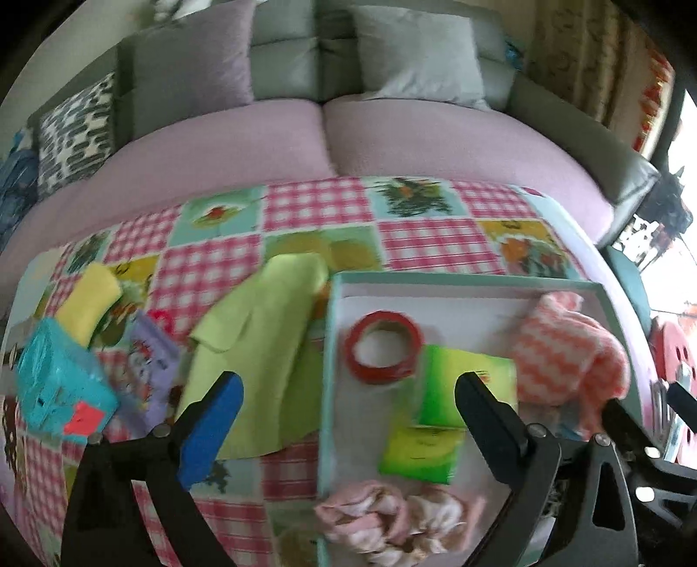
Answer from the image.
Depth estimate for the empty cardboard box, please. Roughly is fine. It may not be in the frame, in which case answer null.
null
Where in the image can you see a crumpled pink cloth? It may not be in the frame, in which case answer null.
(392, 519)
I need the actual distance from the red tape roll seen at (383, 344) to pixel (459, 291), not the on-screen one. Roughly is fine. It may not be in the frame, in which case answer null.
80 millimeters
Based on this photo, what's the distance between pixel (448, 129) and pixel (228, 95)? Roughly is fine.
577 millimeters
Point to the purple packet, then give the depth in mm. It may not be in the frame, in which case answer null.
(148, 362), 144 millimeters
